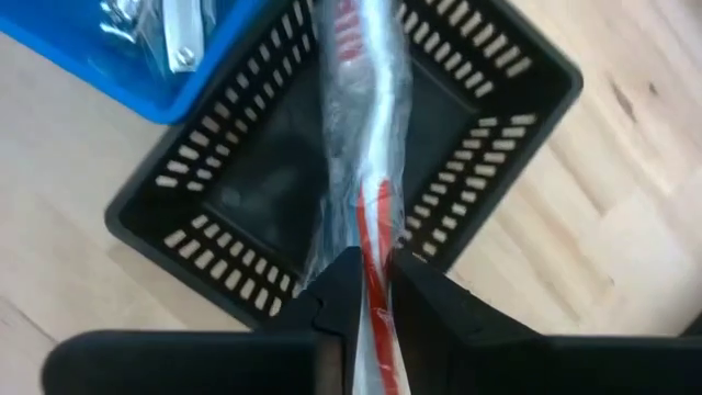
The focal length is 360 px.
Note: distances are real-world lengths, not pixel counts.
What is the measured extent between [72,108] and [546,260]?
0.854 ft

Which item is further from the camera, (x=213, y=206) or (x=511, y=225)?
(x=511, y=225)

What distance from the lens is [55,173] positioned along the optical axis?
0.169 metres

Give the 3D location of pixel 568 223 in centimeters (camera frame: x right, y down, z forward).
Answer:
(12.8, 1.3, 20.5)

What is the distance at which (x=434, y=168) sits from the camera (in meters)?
0.186

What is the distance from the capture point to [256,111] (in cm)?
16.3

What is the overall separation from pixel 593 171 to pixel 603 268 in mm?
58

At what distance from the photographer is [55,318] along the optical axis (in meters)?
0.173

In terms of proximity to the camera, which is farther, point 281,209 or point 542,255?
point 542,255

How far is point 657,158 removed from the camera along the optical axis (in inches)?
8.24

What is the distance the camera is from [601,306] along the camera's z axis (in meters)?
0.211

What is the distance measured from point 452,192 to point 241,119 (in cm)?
9.9

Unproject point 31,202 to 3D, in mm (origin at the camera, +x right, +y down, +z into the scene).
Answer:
(-151, 1, 168)

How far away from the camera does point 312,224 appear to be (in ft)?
0.601

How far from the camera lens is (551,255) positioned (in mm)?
204

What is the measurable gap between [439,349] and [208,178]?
0.436 ft

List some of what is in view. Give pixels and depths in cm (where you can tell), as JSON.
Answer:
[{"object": "black bin", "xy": [482, 99], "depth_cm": 18.0}, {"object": "wrapped red-and-white toothbrush", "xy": [368, 143]}]

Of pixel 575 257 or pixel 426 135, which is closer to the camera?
pixel 426 135
